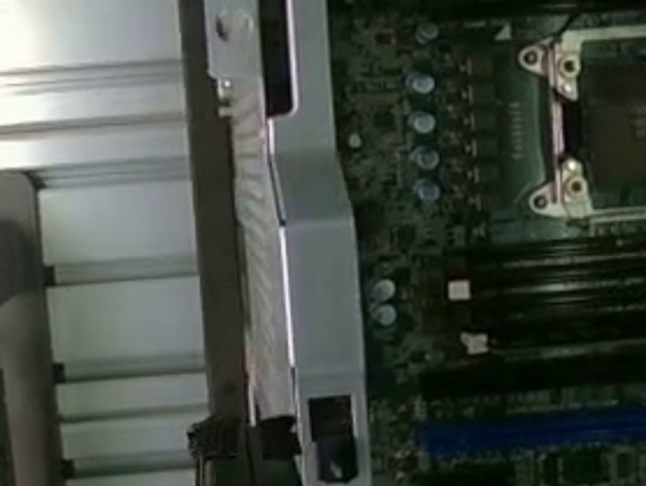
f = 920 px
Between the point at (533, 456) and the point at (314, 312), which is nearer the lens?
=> The point at (314, 312).
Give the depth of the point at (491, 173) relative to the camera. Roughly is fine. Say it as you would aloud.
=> Three hundred sixty-two millimetres.
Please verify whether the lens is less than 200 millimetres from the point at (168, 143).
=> Nope.
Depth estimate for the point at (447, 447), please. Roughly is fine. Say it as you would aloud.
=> Three hundred seventy millimetres.
